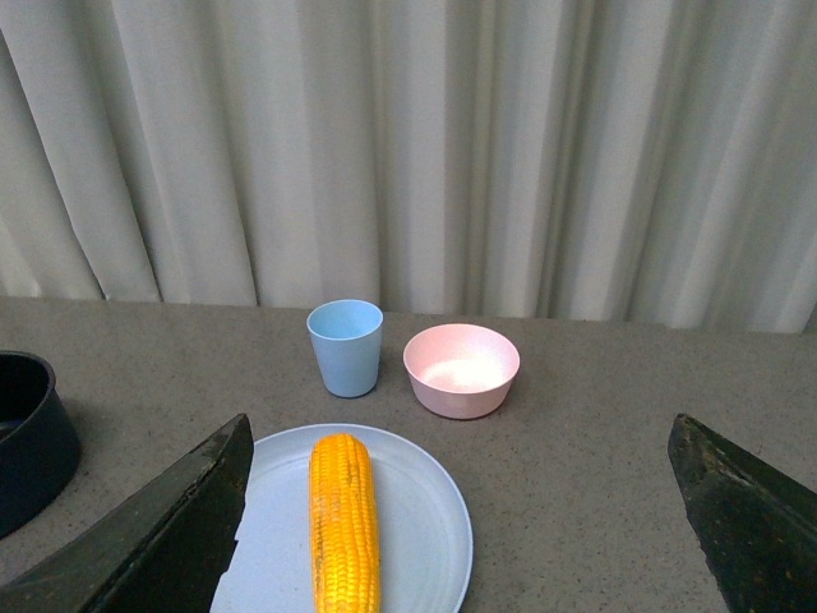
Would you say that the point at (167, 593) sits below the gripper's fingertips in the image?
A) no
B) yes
B
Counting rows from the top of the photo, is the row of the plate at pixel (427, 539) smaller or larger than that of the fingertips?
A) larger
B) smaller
A
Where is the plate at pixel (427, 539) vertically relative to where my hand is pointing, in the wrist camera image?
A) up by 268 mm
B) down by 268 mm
B
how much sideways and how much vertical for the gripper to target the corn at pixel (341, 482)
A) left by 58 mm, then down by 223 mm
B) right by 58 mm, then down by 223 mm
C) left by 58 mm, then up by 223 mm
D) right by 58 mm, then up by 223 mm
A
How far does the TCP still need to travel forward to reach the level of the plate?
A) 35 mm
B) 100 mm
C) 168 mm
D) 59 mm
C
